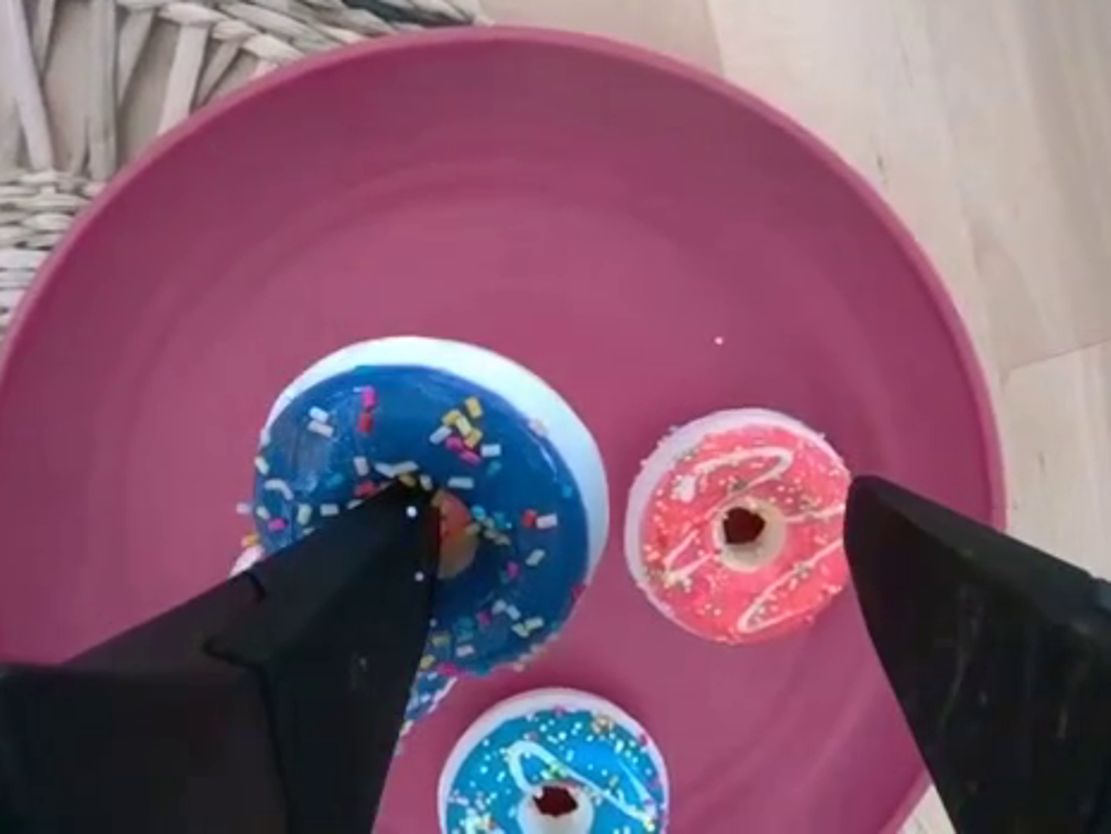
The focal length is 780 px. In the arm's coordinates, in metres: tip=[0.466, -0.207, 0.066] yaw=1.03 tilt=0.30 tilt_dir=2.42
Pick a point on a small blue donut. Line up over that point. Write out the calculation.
Small blue donut: at (548, 787)
Where the gripper would land: (607, 472)
Offset right in the picture: about -0.013 m
Offset up in the picture: about -0.064 m
Picture right, in the arm's axes = (cos(yaw), sin(yaw)) = (cos(1.03), sin(1.03)) = (0.515, 0.857)
Picture up, in the arm's axes = (-sin(yaw), cos(yaw)) = (-0.857, 0.515)
Move = offset right * picture right + offset up * picture up = -0.013 * (0.515, 0.857) + (-0.064) * (-0.857, 0.515) = (0.048, -0.044) m
New position = tip + move = (0.466, -0.207) + (0.048, -0.044) = (0.514, -0.251) m
Distance to move = sqrt(0.048^2 + (-0.044)^2) = 0.065 m
Lined up before moving (within 0.02 m)? 0.065 >= 0.02, so no
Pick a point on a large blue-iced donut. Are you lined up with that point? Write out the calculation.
Large blue-iced donut: at (488, 488)
Where the gripper would land: (607, 472)
Offset right in the picture: about -0.021 m
Offset up in the picture: about 0.008 m, ignoring height (the point only appears below the landing spot because of the viewpoint)
Picture right, in the arm's axes = (cos(yaw), sin(yaw)) = (cos(1.03), sin(1.03)) = (0.515, 0.857)
Picture up, in the arm's axes = (-sin(yaw), cos(yaw)) = (-0.857, 0.515)
Move = offset right * picture right + offset up * picture up = -0.021 * (0.515, 0.857) + 0.008 * (-0.857, 0.515) = (-0.018, -0.014) m
New position = tip + move = (0.466, -0.207) + (-0.018, -0.014) = (0.448, -0.221) m
Distance to move = sqrt((-0.018)^2 + (-0.014)^2) = 0.023 m
Lined up (within 0.02 m)? 0.023 >= 0.02, so no
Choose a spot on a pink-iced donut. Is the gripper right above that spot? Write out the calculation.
Pink-iced donut: at (741, 529)
Where the gripper would land: (607, 472)
Offset right in the picture: about 0.026 m
Offset up in the picture: about -0.011 m
Picture right, in the arm's axes = (cos(yaw), sin(yaw)) = (cos(1.03), sin(1.03)) = (0.515, 0.857)
Picture up, in the arm's axes = (-sin(yaw), cos(yaw)) = (-0.857, 0.515)
Move = offset right * picture right + offset up * picture up = 0.026 * (0.515, 0.857) + (-0.011) * (-0.857, 0.515) = (0.023, 0.017) m
New position = tip + move = (0.466, -0.207) + (0.023, 0.017) = (0.489, -0.190) m
Distance to move = sqrt(0.023^2 + 0.017^2) = 0.029 m
Lined up (within 0.02 m)? 0.029 >= 0.02, so no
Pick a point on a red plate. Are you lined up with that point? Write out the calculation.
Red plate: at (524, 189)
Where the gripper would land: (607, 472)
Offset right in the picture: about -0.018 m
Offset up in the picture: about 0.058 m
Picture right, in the arm's axes = (cos(yaw), sin(yaw)) = (cos(1.03), sin(1.03)) = (0.515, 0.857)
Picture up, in the arm's axes = (-sin(yaw), cos(yaw)) = (-0.857, 0.515)
Move = offset right * picture right + offset up * picture up = -0.018 * (0.515, 0.857) + 0.058 * (-0.857, 0.515) = (-0.059, 0.014) m
New position = tip + move = (0.466, -0.207) + (-0.059, 0.014) = (0.407, -0.193) m
Distance to move = sqrt((-0.059)^2 + 0.014^2) = 0.061 m
Lined up (within 0.02 m)? 0.061 >= 0.02, so no
